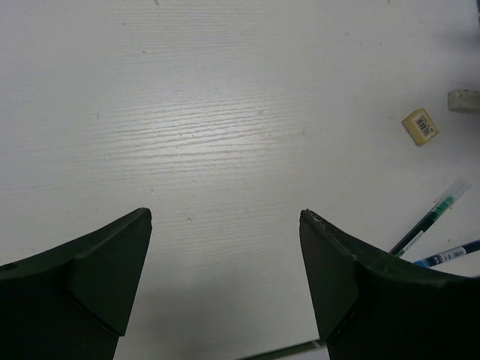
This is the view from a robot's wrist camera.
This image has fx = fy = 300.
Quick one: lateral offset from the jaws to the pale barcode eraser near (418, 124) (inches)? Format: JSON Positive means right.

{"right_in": 7.8}

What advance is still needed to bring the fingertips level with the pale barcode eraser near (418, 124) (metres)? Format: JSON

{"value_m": 0.163}

